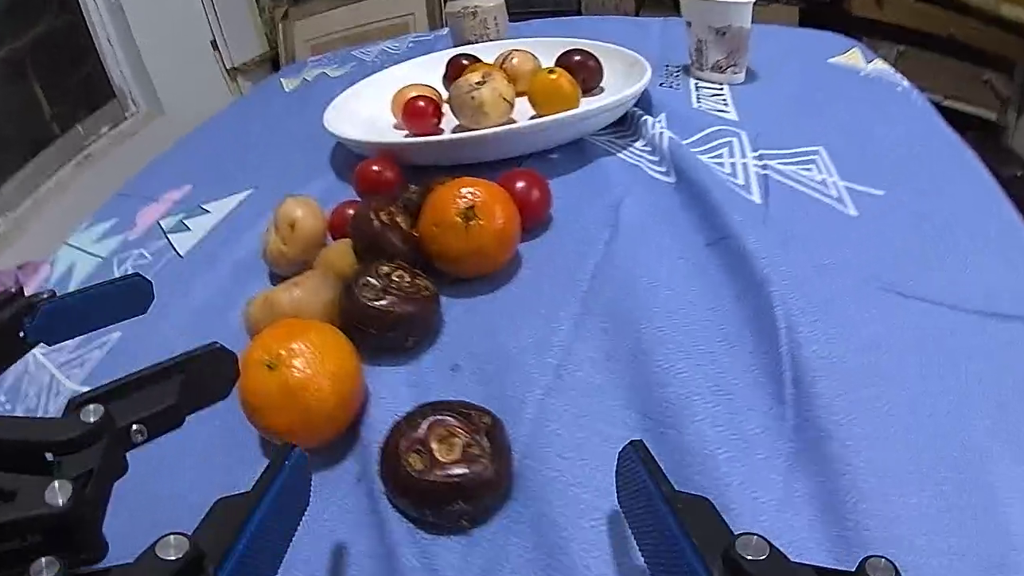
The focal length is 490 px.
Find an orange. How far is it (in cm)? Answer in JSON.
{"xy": [469, 220], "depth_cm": 20.3}
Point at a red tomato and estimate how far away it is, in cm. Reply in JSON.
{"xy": [531, 192], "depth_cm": 23.4}
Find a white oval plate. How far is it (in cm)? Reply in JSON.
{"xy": [358, 120], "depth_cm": 37.4}
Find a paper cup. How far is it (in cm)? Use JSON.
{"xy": [716, 16], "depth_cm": 31.7}
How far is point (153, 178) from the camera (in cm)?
47.7
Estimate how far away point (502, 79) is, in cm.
30.7
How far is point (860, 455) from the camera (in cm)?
12.0
